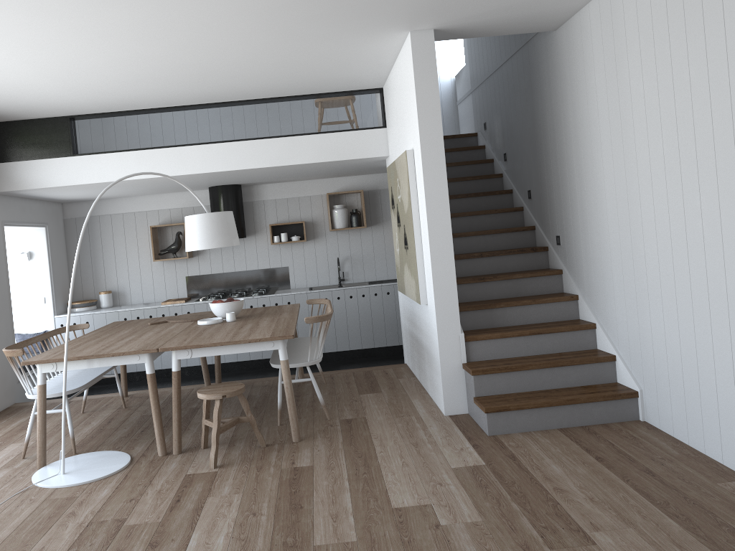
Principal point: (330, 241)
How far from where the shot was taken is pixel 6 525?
3465 millimetres

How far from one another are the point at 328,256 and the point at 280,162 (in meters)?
2.22

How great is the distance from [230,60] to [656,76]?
9.87 ft

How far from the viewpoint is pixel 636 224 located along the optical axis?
13.2 ft

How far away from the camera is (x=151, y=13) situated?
12.6ft

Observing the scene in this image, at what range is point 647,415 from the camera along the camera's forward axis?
412cm

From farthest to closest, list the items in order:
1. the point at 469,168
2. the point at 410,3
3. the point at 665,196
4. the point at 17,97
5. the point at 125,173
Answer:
the point at 469,168 > the point at 125,173 > the point at 17,97 > the point at 410,3 > the point at 665,196

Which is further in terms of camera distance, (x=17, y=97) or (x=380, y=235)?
(x=380, y=235)

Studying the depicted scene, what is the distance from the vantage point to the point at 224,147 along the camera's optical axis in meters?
6.38

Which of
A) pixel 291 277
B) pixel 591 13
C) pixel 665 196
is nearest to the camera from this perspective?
pixel 665 196

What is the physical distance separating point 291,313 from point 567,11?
3.24m

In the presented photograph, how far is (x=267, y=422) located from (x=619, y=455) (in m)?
2.52

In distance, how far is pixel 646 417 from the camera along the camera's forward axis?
414cm

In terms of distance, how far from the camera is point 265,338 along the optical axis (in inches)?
172

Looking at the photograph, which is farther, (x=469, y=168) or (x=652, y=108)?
(x=469, y=168)

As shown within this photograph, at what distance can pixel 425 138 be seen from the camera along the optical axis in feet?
15.3

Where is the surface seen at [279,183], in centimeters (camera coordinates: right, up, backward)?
(-67, 76, -830)

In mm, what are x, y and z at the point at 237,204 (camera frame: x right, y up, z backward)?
(-1173, 468, -7931)

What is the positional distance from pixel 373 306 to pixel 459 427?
345 cm

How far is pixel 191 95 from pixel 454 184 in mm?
2804

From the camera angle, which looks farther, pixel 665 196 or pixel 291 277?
pixel 291 277

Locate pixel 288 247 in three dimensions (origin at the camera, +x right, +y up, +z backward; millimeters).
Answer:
(-559, -83, -8301)

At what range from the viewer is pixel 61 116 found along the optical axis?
6.33m
